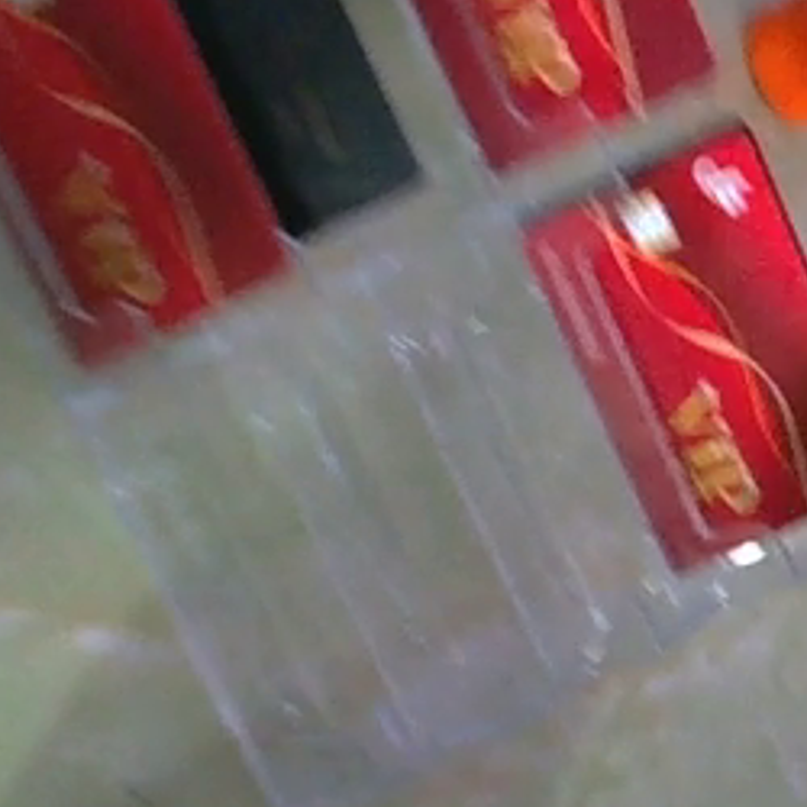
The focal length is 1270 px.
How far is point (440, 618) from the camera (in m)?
0.33
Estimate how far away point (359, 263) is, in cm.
26.9
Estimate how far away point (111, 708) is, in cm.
25.7
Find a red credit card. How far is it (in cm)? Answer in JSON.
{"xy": [676, 282], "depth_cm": 27.7}
